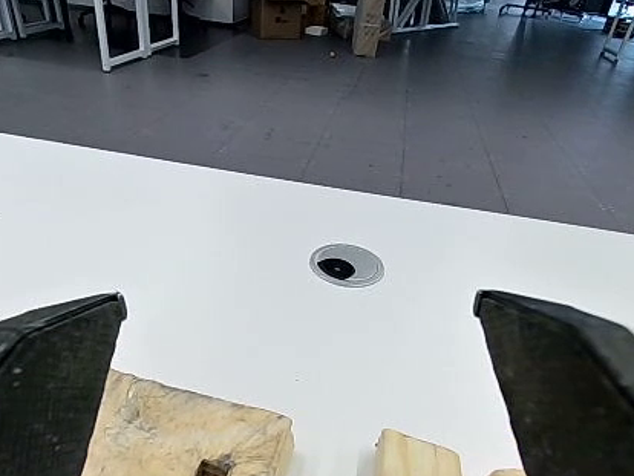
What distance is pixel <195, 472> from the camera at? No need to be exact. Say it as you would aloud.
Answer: seven inches
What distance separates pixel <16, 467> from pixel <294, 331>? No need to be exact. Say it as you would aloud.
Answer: nine inches
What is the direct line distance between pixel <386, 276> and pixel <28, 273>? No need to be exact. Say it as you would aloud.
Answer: ten inches
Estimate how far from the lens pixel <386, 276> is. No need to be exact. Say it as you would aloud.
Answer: fourteen inches
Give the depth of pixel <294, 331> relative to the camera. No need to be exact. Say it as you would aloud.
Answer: twelve inches
